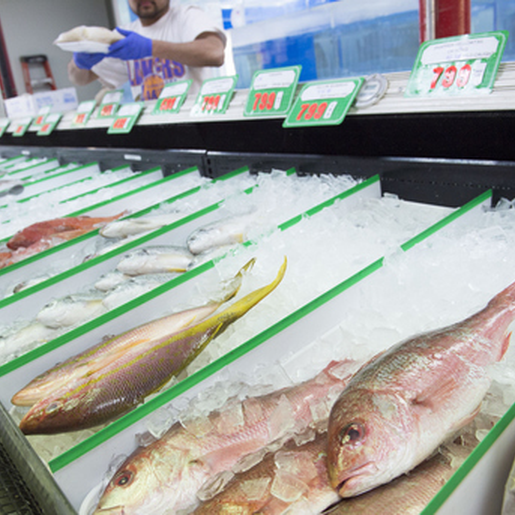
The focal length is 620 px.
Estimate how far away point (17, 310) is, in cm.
108.9
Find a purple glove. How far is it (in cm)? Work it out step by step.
Pixel: (131, 47)
Opposite edges: (110, 47), (150, 45)
Apparent span = sqrt((150 - 110)**2 + (47 - 45)**2) = 40 px
True span ~ 14.5 cm
Depth = focal length * true span / apparent span = 620 * 14.5 / 40 = 224.8 cm
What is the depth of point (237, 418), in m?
0.70
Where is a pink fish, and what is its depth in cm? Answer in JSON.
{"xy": [421, 394], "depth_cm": 60.8}
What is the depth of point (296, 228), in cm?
115.8
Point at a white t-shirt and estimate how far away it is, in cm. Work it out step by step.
Pixel: (161, 68)
Opposite edges: (111, 87), (213, 21)
Apparent span = sqrt((213 - 111)**2 + (87 - 21)**2) = 121 px
True span ~ 55.5 cm
Depth = focal length * true span / apparent span = 620 * 55.5 / 121 = 284.4 cm
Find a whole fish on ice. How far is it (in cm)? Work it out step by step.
Pixel: (134, 373)
Opposite edges: (26, 433), (284, 274)
Apparent span = sqrt((284 - 26)**2 + (433 - 274)**2) = 303 px
True span ~ 38.1 cm
Depth = focal length * true span / apparent span = 620 * 38.1 / 303 = 78.0 cm
